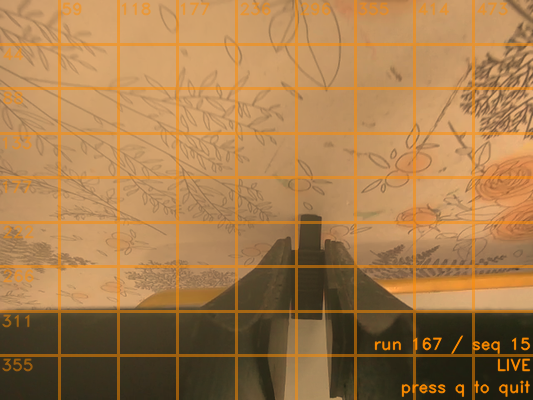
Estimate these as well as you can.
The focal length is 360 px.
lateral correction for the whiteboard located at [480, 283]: Right.
